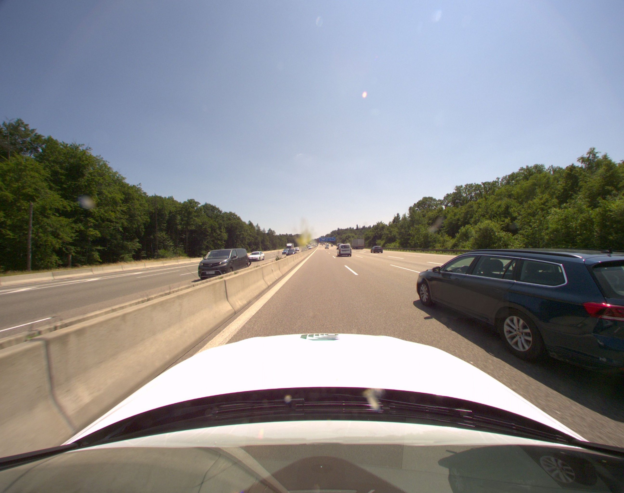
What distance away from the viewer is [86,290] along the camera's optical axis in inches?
518

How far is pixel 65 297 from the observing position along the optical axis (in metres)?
11.2

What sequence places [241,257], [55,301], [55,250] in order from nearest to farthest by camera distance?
[55,301]
[241,257]
[55,250]

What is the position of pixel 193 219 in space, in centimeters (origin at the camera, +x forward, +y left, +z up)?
(7996, 4206, 851)

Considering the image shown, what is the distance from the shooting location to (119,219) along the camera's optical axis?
2431 inches

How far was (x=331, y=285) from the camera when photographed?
9179 millimetres

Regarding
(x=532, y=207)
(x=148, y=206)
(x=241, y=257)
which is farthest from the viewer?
(x=148, y=206)

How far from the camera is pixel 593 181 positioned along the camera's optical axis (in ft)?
95.0

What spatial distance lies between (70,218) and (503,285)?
67.5 metres

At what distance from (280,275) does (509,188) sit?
77.2m

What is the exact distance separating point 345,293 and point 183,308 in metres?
4.91

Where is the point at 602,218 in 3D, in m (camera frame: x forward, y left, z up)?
(20.95, -25.65, 2.39)

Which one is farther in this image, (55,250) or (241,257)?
(55,250)

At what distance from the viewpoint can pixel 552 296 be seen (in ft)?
8.76

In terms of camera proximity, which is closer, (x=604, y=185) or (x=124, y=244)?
(x=604, y=185)

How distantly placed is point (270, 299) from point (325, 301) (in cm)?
161

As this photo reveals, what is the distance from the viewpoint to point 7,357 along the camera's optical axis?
5.42 feet

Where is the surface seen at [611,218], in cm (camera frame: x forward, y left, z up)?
(1991, -2512, 222)

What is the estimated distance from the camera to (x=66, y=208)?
1770 inches

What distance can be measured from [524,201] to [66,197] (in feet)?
302

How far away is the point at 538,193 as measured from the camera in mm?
45217

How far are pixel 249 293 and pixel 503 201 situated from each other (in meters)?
67.6

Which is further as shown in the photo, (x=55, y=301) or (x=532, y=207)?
(x=532, y=207)
